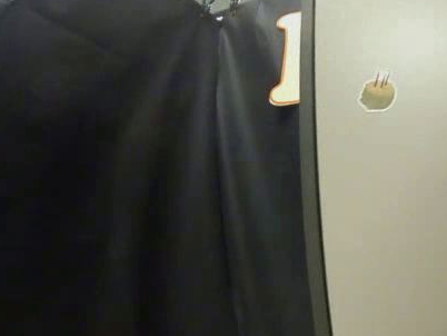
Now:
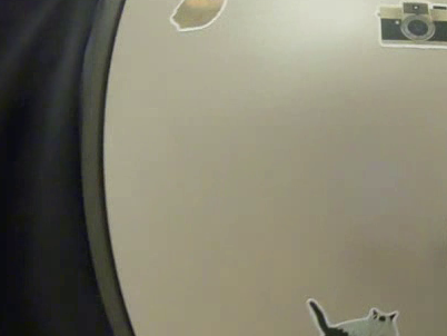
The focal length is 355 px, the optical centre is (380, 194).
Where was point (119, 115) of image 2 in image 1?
[327, 166]
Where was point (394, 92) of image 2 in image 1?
out of view
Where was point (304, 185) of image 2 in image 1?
out of view
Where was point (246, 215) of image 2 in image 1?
[422, 231]
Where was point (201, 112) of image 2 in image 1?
[391, 168]
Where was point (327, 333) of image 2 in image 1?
out of view
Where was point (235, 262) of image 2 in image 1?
[412, 260]
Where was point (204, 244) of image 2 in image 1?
[392, 249]
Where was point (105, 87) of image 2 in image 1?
[310, 145]
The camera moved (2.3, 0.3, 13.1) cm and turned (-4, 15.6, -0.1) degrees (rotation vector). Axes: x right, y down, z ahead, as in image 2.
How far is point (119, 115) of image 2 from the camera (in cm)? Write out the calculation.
In image 1: (327, 166)
Lens distortion: too large to triangulate
Depth ≈ 17.1 cm
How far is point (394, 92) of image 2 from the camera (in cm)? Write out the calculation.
In image 1: out of view, so can't triangulate
Depth ≈ 18.5 cm
